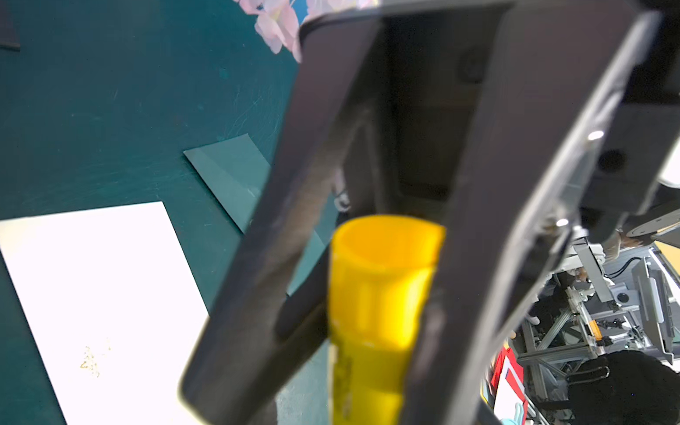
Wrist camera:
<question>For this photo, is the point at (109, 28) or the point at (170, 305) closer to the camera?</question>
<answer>point at (170, 305)</answer>
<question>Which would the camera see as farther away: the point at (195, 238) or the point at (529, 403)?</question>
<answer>point at (529, 403)</answer>
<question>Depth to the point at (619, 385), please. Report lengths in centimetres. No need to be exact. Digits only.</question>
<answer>156</answer>
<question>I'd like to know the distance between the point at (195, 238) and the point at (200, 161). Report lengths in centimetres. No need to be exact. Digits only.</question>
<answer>9</answer>
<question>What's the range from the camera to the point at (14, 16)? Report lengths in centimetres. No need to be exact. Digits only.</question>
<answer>28</answer>
